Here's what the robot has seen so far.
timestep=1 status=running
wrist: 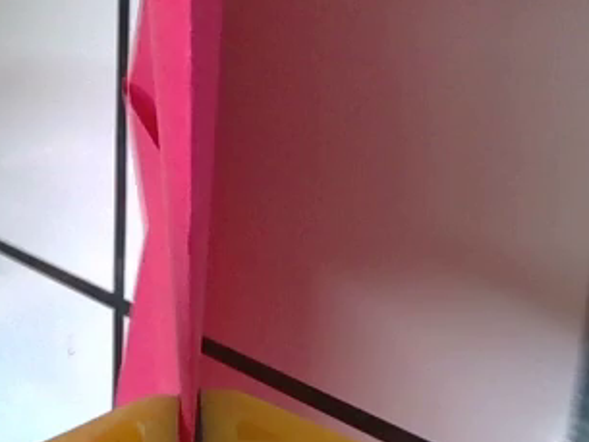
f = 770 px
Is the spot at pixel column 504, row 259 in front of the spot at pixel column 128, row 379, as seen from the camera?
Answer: Yep.
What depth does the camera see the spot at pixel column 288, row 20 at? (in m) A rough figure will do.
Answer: 0.13
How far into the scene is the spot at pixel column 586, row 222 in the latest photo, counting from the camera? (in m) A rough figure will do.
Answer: 0.11
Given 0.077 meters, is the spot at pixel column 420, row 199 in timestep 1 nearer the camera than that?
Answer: Nope.
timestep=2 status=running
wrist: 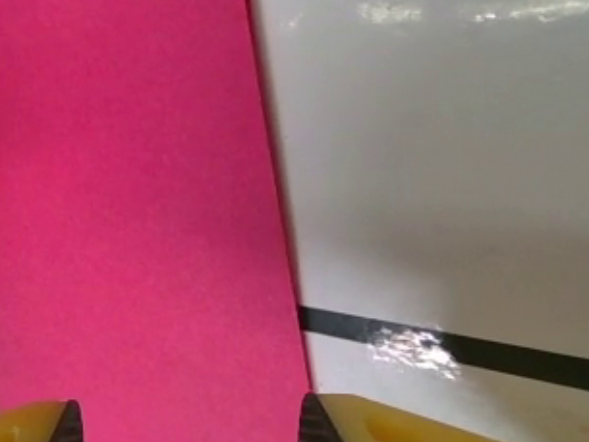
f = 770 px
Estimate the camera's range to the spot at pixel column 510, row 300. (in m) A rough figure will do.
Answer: 0.10
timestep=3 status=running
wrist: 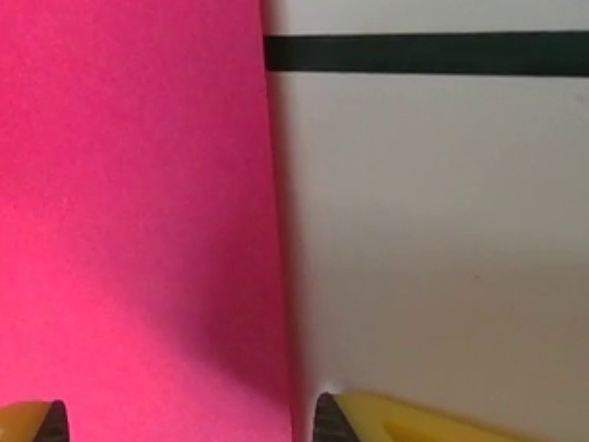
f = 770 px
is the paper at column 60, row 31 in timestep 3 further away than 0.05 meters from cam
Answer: Yep.
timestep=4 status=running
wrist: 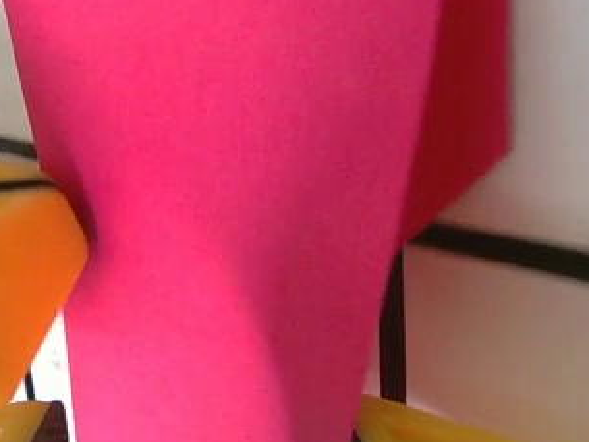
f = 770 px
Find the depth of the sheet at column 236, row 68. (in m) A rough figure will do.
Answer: 0.10
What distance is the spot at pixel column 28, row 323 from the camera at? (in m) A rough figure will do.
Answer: 0.13
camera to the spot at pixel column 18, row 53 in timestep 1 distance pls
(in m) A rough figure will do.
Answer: 0.18
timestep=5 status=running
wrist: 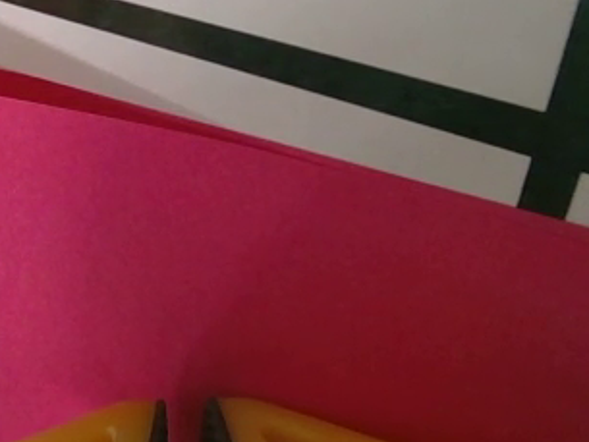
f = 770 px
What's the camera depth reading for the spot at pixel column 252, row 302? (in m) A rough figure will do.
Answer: 0.09
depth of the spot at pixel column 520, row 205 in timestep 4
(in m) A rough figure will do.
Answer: 0.09
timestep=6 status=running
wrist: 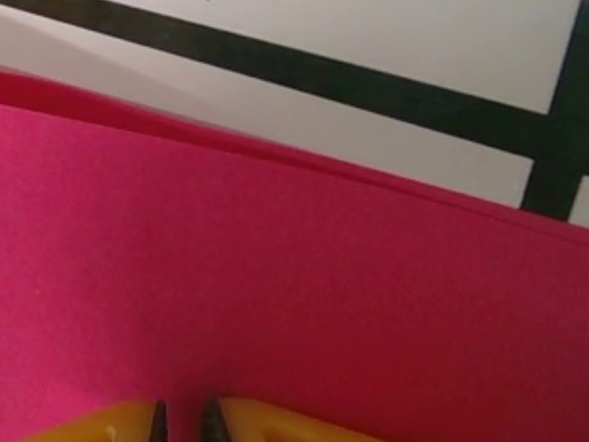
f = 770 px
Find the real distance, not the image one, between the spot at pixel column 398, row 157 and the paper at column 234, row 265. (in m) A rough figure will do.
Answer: 0.02
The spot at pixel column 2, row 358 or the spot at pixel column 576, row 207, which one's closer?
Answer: spot at pixel column 576, row 207
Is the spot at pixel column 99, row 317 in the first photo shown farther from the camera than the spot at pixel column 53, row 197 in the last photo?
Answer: Yep.
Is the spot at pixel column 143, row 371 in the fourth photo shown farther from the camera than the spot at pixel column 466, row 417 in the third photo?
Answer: Yep.
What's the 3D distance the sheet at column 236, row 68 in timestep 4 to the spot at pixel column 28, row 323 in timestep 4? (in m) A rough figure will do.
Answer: 0.06
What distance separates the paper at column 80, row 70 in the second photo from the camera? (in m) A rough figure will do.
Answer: 0.13
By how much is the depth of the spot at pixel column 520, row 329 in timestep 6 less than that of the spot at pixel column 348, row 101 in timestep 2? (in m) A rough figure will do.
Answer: 0.03
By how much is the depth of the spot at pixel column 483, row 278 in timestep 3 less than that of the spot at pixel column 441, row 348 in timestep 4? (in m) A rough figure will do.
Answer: 0.02
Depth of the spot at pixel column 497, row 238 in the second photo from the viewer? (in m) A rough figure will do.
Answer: 0.10
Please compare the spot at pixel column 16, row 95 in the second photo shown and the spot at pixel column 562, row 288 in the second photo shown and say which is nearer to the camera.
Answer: spot at pixel column 562, row 288 in the second photo shown
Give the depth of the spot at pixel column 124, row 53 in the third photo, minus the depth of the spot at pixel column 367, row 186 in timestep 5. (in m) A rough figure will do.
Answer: 0.02
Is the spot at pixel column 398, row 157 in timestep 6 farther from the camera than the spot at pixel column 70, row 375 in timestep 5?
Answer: Nope.
